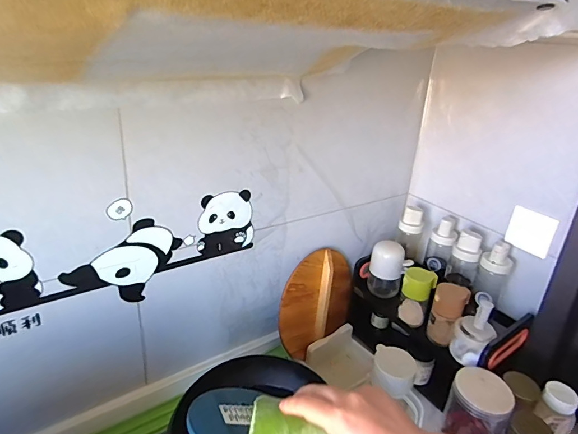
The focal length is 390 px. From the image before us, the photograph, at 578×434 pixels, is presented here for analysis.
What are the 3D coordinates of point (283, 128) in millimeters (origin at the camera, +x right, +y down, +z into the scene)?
(-10, -174, 742)

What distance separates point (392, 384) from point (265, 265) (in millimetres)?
345

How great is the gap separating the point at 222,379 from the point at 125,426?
262 millimetres

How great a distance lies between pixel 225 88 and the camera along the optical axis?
0.64 metres

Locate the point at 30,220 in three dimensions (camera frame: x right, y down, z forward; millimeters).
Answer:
(-375, 4, 571)

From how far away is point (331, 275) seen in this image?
37.35 inches

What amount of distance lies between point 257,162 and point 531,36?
48.1 centimetres

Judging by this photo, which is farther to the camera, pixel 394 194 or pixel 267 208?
pixel 394 194

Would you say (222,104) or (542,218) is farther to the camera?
(542,218)

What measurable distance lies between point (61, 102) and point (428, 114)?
0.81 metres

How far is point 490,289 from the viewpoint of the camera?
2.964ft

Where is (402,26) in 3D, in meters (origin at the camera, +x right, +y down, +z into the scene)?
(0.096, -0.161, 0.314)

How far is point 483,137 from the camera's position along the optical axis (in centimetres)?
89.0

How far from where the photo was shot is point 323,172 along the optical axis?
86.5 centimetres

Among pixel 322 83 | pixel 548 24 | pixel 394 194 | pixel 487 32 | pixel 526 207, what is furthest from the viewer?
pixel 394 194

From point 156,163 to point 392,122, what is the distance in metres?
0.59

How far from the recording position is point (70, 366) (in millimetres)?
702

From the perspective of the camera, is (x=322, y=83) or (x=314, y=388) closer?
(x=314, y=388)

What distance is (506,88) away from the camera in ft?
2.67

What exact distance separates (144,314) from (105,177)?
0.925 feet

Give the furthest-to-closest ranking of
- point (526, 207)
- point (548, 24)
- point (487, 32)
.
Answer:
point (526, 207) > point (487, 32) > point (548, 24)

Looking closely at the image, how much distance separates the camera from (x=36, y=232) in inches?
22.92

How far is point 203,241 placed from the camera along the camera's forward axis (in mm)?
751
